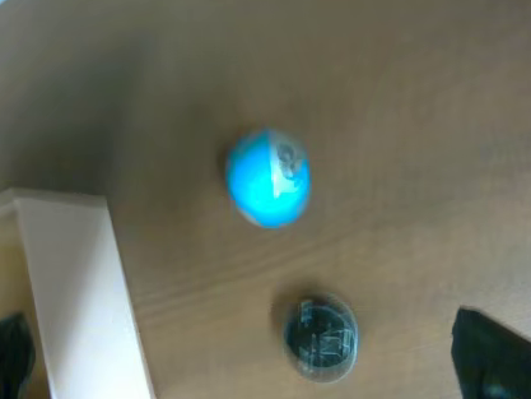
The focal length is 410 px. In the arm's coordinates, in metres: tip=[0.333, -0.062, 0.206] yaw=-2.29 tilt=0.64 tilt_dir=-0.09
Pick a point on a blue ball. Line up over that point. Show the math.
Blue ball: at (268, 163)
Where the gripper would land: (355, 253)
Error right in the image ~ -0.049 m
Error up in the image ~ 0.061 m
Image right, in the arm's axes = (cos(yaw), sin(yaw)) = (cos(-2.29), sin(-2.29)) = (-0.659, -0.752)
Image up, in the arm's axes = (-sin(yaw), cos(yaw)) = (0.752, -0.659)
Move = error right * image right + error up * image up = -0.049 * (-0.659, -0.752) + 0.061 * (0.752, -0.659) = (0.078, -0.003) m
Goal = tip + move = (0.333, -0.062) + (0.078, -0.003) = (0.411, -0.065) m
Distance to move = sqrt(0.078**2 + (-0.003)**2) = 0.078 m
Lined up already (within 0.02 m)? 0.078 >= 0.02, so no
